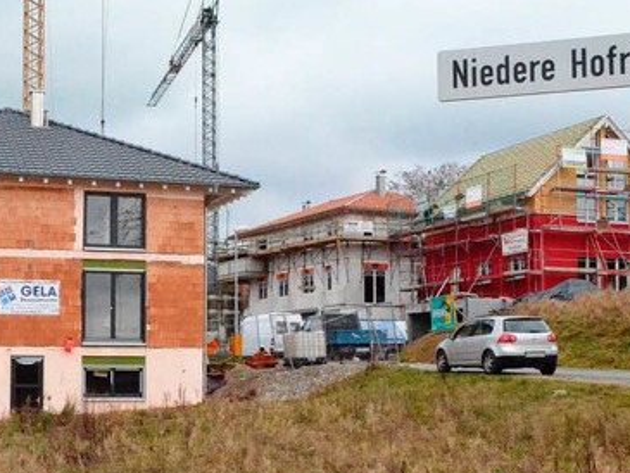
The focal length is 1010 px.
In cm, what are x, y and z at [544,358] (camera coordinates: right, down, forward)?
(606, 323, 2716)

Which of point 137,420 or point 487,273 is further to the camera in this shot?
point 487,273

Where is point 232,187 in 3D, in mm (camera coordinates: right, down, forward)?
(-2501, -1482, 30447)

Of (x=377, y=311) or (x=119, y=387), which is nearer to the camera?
(x=119, y=387)

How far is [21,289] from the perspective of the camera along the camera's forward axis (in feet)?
93.3

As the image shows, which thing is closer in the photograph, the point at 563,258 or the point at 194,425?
the point at 194,425

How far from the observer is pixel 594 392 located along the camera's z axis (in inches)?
843

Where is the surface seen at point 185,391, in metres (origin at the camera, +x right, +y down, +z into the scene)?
(-3.82, 4.57, 29.53)

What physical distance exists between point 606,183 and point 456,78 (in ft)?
178

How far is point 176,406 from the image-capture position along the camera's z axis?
90.7ft

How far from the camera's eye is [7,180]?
28632 millimetres

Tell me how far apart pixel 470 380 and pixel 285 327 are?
90.7ft

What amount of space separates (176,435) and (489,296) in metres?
38.1

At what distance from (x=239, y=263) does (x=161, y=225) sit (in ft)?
161

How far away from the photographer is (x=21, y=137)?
3163 centimetres

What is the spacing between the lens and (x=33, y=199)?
1137 inches

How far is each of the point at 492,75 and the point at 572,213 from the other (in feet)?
170

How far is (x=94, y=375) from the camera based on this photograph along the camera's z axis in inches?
1145

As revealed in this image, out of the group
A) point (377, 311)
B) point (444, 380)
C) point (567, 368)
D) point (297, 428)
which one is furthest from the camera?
point (377, 311)

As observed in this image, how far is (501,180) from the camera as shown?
58932 mm

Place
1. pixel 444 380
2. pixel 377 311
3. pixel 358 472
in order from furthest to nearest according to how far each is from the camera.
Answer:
1. pixel 377 311
2. pixel 444 380
3. pixel 358 472

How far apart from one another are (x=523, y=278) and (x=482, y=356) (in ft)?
87.7

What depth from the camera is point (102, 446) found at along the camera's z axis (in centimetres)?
1894
